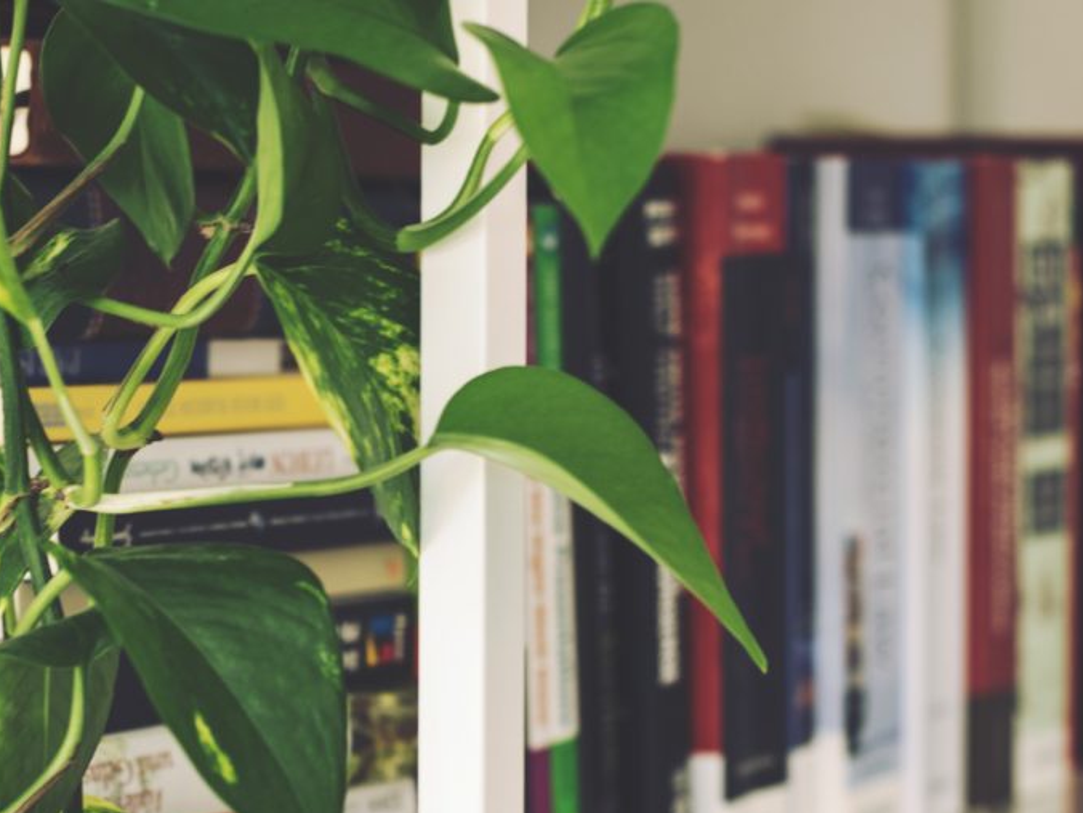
(1) How far apart are the white book spine near (830, 502) and the book spine near (710, 258) in real space, point to point, in centimetres?
Solution: 8.9
(2) So how far is the black book spine near (635, 573) from the white book near (864, 504), in centimetres?
Solution: 10.1
